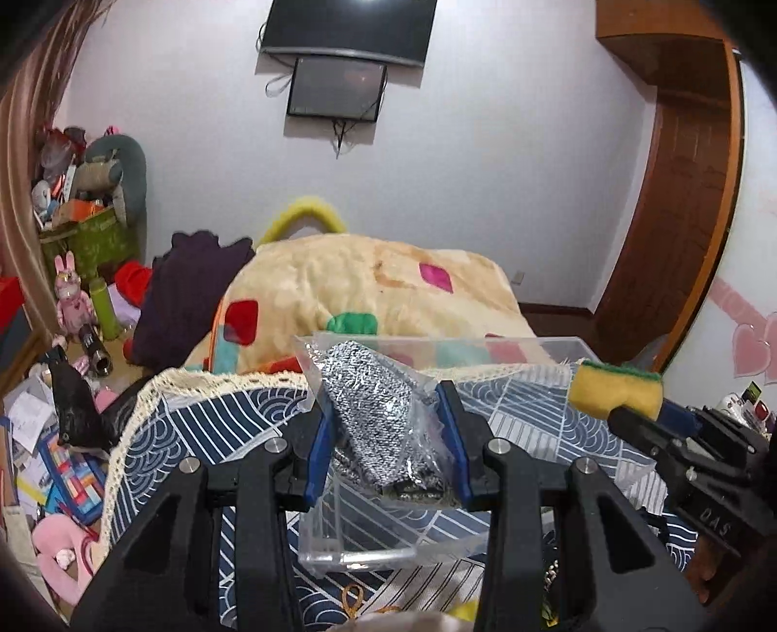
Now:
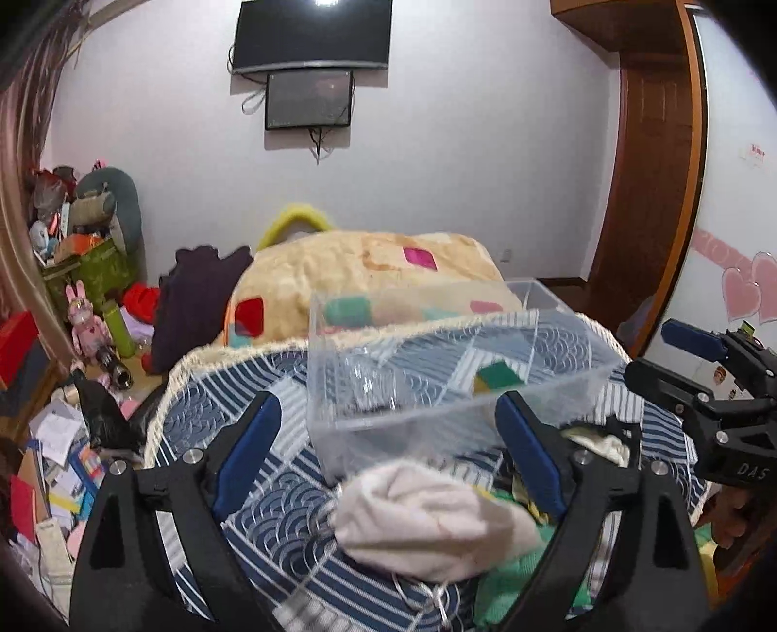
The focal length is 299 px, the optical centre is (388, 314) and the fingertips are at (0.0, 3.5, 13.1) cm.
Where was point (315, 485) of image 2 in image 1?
[301, 578]
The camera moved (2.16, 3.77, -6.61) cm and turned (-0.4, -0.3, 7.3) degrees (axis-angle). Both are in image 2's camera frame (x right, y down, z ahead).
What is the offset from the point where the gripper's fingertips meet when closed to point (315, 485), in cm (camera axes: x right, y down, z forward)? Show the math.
Same point in image 1: (301, 578)
Lens distortion: too large to triangulate
Depth by eye ~ 19.3 cm
Right of the camera ~ -5.5 cm
Down from the camera ~ 12.8 cm
From the fingertips = (right, down, depth) - fingertips = (-5.5, 12.8, 19.3) - (0.0, 3.5, 13.1) = (-5.5, 9.3, 6.2) cm
Between the fingers? no
